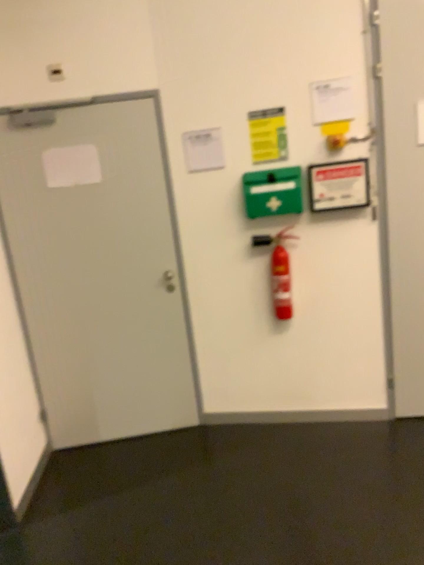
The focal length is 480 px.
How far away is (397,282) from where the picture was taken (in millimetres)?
2682

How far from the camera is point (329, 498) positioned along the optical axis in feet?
7.47

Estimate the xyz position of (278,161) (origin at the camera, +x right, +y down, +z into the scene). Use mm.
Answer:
(370, -635, 2643)

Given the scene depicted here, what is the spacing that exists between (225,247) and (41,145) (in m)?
1.16

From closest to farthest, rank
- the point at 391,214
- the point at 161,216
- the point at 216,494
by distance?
the point at 216,494, the point at 391,214, the point at 161,216

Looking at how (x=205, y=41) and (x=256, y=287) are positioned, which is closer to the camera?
(x=205, y=41)

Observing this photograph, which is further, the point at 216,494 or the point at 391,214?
the point at 391,214

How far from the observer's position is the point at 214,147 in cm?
267

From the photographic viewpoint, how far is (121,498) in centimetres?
246

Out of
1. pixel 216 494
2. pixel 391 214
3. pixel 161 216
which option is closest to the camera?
pixel 216 494

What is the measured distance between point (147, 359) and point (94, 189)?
1062 mm

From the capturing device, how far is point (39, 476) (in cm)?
274

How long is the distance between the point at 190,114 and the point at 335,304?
1354mm

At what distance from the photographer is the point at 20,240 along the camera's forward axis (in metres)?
2.71

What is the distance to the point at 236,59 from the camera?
254cm

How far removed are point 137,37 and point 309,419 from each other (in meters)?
2.42

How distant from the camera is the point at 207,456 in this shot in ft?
8.97

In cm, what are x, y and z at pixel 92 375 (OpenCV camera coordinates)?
(-72, 60, 292)

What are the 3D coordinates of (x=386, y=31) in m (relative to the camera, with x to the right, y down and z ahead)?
(0.88, -1.24, 2.42)

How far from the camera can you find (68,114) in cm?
261

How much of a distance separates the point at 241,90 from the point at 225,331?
1373 millimetres

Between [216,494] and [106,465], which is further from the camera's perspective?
[106,465]

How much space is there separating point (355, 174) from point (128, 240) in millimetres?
1314
